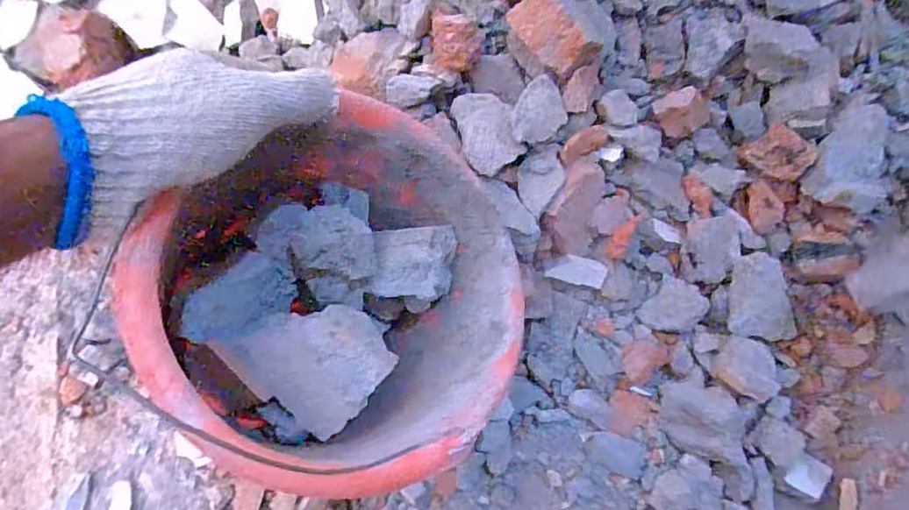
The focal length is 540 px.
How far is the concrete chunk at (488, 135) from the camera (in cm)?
44.5
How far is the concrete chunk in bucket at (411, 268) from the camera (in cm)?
39.1
